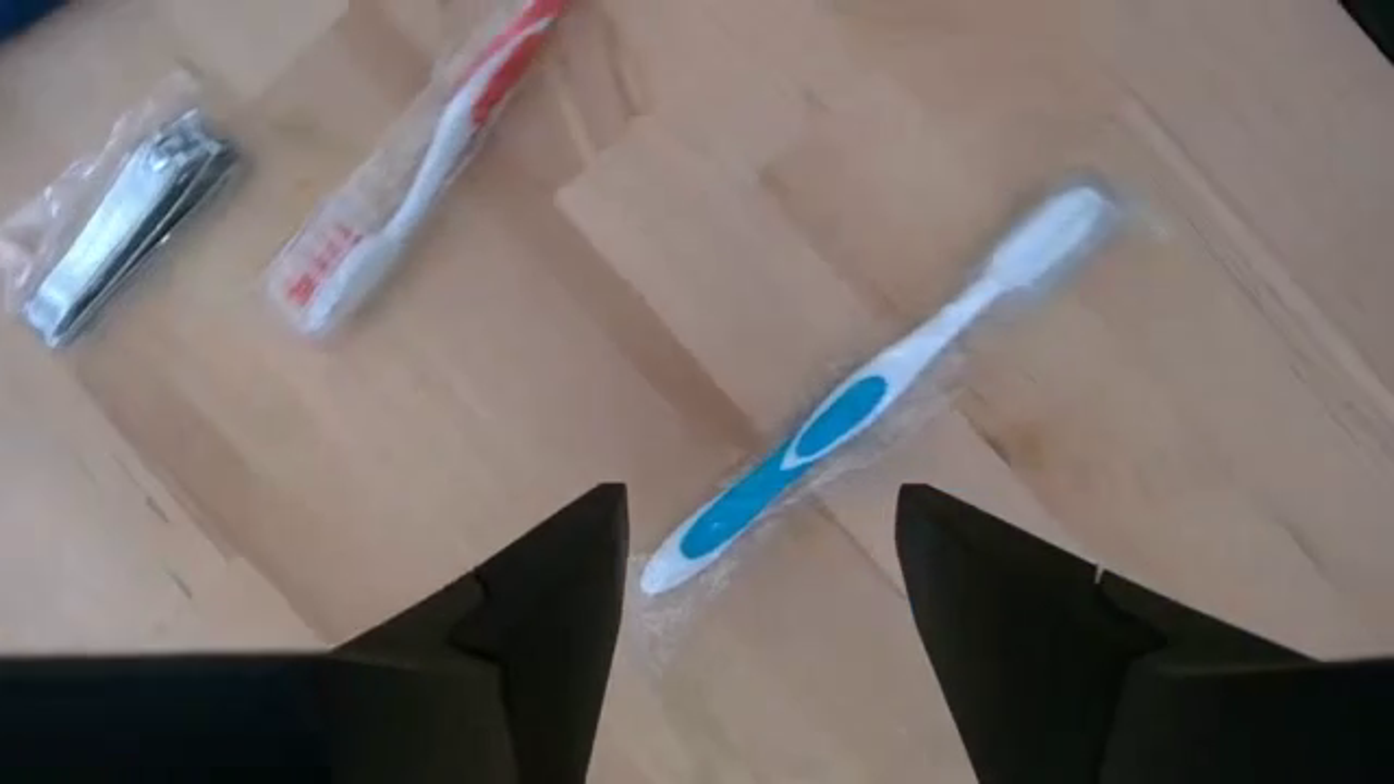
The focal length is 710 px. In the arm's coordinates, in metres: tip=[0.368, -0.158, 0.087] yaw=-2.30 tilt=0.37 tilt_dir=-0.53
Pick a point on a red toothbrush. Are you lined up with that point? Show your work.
Red toothbrush: pixel (417, 162)
Going straight down, the gripper lands at: (765, 472)
Offset right in the image ≈ -0.098 m
Offset up in the image ≈ 0.088 m
Image right, in the arm's axes = (cos(yaw), sin(yaw)) = (cos(-2.30), sin(-2.30)) = (-0.666, -0.746)
Image up, in the arm's axes = (-sin(yaw), cos(yaw)) = (0.746, -0.666)
Move = offset right × image right + offset up × image up = -0.098 × (-0.666, -0.746) + 0.088 × (0.746, -0.666) = (0.131, 0.015) m
Goal = tip + move = (0.368, -0.158) + (0.131, 0.015) = (0.499, -0.143) m
Length of the move = √(0.131² + 0.015²) = 0.132 m
Lined up (within 0.02 m)? 0.132 ≥ 0.02, so no
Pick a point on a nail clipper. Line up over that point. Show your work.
Nail clipper: pixel (120, 207)
Going straight down, the gripper lands at: (765, 472)
Offset right in the image ≈ -0.178 m
Offset up in the image ≈ 0.073 m
Image right, in the arm's axes = (cos(yaw), sin(yaw)) = (cos(-2.30), sin(-2.30)) = (-0.666, -0.746)
Image up, in the arm's axes = (-sin(yaw), cos(yaw)) = (0.746, -0.666)
Move = offset right × image right + offset up × image up = -0.178 × (-0.666, -0.746) + 0.073 × (0.746, -0.666) = (0.173, 0.084) m
Goal = tip + move = (0.368, -0.158) + (0.173, 0.084) = (0.541, -0.074) m
Length of the move = √(0.173² + 0.084²) = 0.192 m
Already lined up (within 0.02 m)? 0.192 ≥ 0.02, so no
